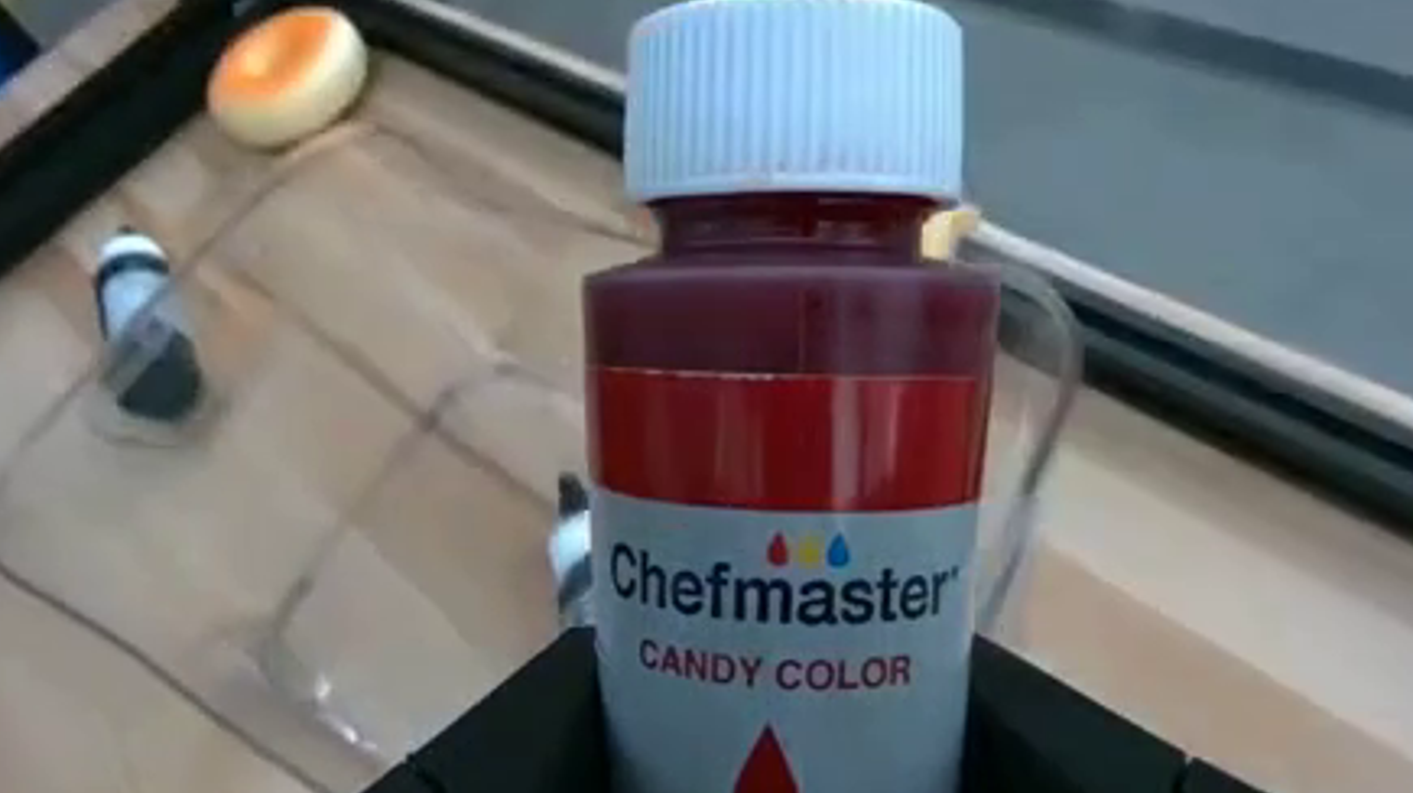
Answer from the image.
Query: Filling the blank in 'the red Chefmaster candy color bottle at (787, 580) is to the ___ of the orange donut', which word makes it false, left or right?
Result: left
Query: Splitting the picture with one vertical line so the small dark bottle at (147, 329) and the red Chefmaster candy color bottle at (787, 580) land on different sides, which side gets the red Chefmaster candy color bottle at (787, 580): left or right?
Result: right
Query: Would turning the camera right swing it toward or away from the orange donut?
Result: away from
Query: Scanning the photo from top to bottom, which of the red Chefmaster candy color bottle at (787, 580) or the small dark bottle at (147, 329) would you reach last?
Result: the red Chefmaster candy color bottle
